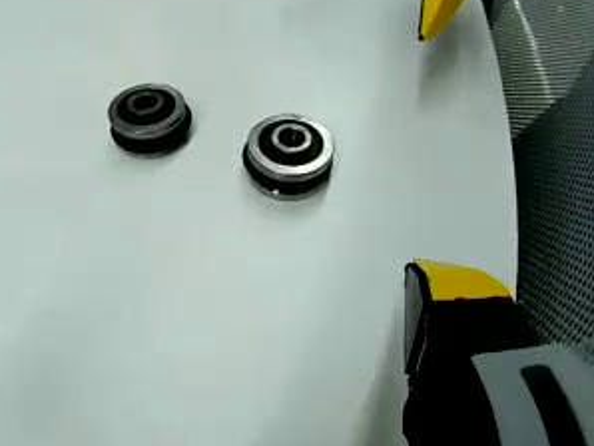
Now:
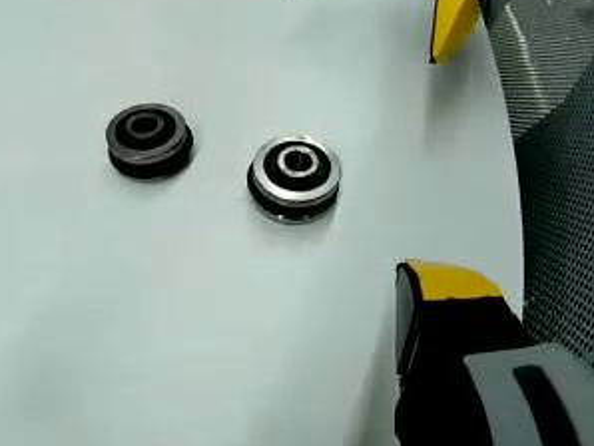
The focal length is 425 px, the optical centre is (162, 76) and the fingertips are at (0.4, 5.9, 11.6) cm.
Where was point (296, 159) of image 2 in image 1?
[290, 136]
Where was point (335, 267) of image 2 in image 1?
[333, 245]
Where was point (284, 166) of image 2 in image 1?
[277, 142]
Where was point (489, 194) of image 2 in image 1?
[481, 168]
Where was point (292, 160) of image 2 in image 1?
[285, 136]
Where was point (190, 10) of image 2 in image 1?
[193, 0]
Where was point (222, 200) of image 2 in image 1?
[219, 176]
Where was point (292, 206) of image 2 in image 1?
[286, 180]
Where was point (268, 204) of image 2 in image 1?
[263, 179]
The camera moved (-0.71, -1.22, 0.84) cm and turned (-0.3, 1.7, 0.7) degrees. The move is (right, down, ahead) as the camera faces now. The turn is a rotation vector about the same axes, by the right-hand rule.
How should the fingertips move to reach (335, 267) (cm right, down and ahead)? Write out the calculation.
In image 1: (333, 245)
Lens distortion: too large to triangulate
Estimated depth ≈ 15.5 cm
Right of the camera ≈ 7.3 cm
Down from the camera ≈ 8.1 cm
From the fingertips = (right, down, depth) − fingertips = (7.3, 8.1, 15.5) − (0.4, 5.9, 11.6) = (6.9, 2.2, 3.9) cm
Is that point where the fingertips would close? no
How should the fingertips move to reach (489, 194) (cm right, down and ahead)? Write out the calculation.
In image 1: (481, 168)
Lens distortion: too large to triangulate
Estimated depth ≈ 16.4 cm
Right of the camera ≈ 16.8 cm
Down from the camera ≈ 6.0 cm
From the fingertips = (right, down, depth) − fingertips = (16.8, 6.0, 16.4) − (0.4, 5.9, 11.6) = (16.4, 0.1, 4.8) cm
Is that point where the fingertips would close? no
